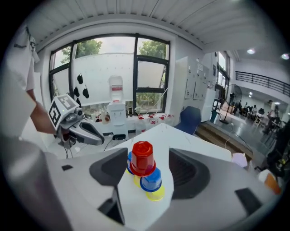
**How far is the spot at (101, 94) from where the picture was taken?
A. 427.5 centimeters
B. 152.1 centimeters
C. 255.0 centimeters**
B

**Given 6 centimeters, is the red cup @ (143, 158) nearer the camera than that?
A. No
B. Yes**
A

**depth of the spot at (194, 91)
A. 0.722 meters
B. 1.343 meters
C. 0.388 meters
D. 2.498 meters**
B

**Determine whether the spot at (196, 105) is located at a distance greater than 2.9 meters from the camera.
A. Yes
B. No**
B

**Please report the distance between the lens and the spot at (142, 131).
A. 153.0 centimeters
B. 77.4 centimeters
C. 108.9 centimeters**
A

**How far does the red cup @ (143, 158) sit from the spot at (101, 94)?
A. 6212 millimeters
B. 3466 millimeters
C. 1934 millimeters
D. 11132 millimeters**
C

